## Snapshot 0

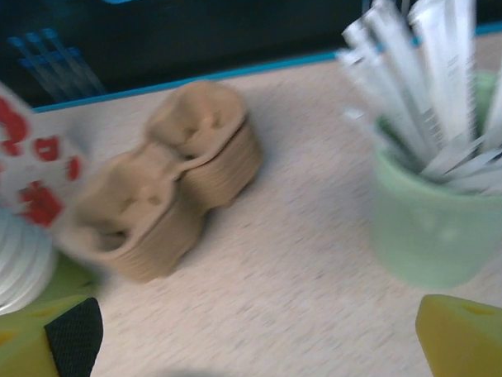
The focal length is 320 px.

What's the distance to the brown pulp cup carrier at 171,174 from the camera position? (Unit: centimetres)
31.2
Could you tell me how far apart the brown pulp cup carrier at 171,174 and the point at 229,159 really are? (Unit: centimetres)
5.9
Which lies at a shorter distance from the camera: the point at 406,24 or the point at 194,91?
point at 194,91
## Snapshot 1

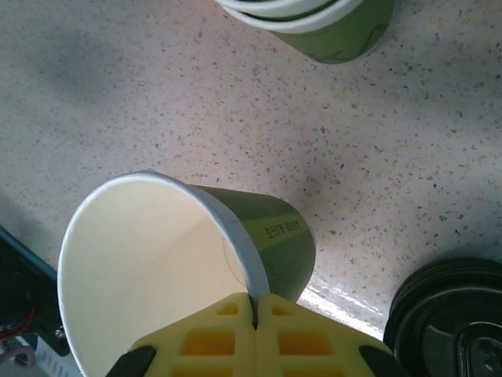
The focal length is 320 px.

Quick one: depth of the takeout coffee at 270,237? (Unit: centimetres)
11.6
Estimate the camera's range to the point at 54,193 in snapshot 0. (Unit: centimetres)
45.4
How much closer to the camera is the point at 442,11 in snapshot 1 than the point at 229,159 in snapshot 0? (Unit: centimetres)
11.8
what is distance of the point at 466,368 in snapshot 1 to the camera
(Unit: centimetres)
16.9
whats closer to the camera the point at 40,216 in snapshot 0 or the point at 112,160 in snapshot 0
point at 112,160 in snapshot 0
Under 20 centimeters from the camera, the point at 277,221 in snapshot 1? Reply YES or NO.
YES
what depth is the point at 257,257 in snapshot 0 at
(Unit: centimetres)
35.5
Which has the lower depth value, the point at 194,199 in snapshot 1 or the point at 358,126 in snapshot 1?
point at 194,199 in snapshot 1
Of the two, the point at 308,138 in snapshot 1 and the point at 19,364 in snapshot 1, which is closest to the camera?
point at 308,138 in snapshot 1
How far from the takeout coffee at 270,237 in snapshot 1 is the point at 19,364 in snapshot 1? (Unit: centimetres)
48.2
